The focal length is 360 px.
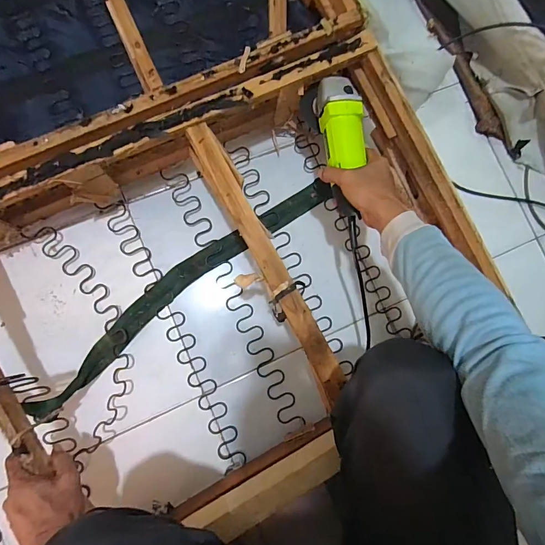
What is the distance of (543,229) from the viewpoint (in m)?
0.793

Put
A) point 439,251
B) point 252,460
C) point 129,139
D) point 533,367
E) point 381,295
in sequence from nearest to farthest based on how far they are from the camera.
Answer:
1. point 533,367
2. point 439,251
3. point 129,139
4. point 252,460
5. point 381,295

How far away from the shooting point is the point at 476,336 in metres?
0.368

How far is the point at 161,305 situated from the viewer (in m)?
0.689

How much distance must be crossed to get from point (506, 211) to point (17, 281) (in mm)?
1037

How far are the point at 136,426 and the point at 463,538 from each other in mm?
537

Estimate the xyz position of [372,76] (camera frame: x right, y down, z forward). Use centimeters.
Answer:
(17.9, -35.2, 63.8)

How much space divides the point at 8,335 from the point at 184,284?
0.327 m

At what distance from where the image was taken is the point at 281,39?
602 millimetres

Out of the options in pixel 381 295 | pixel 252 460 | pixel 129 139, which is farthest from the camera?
pixel 381 295

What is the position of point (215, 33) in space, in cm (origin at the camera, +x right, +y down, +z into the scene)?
(-12.2, -51.4, 76.7)

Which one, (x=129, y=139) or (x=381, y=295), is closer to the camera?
(x=129, y=139)

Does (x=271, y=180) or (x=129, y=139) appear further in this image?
(x=271, y=180)

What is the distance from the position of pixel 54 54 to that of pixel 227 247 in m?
0.524

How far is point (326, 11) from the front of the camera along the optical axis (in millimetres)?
660

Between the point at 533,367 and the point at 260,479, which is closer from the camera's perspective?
the point at 533,367

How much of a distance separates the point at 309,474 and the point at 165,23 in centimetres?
89.7

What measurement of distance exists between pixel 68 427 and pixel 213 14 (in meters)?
0.882

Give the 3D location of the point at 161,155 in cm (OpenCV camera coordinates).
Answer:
(-20.2, -21.3, 65.2)

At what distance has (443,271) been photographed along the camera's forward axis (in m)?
0.415

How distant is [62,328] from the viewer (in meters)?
0.666

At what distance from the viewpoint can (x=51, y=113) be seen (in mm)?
703

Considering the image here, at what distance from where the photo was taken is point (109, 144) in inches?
21.43
